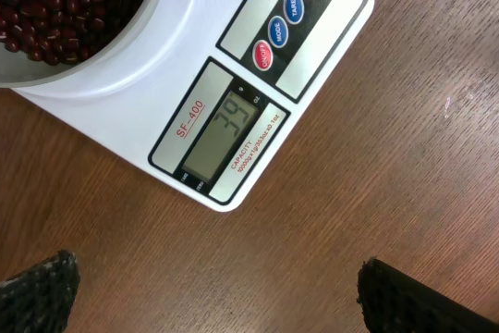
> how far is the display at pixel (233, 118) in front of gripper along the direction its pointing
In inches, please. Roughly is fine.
around 4 in
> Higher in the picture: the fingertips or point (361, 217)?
point (361, 217)
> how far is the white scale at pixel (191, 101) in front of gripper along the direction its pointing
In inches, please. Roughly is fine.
around 4 in
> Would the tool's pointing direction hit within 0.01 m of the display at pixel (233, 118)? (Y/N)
N
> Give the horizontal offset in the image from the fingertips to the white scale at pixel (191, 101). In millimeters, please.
left 17 mm
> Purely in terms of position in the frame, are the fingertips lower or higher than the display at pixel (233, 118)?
lower
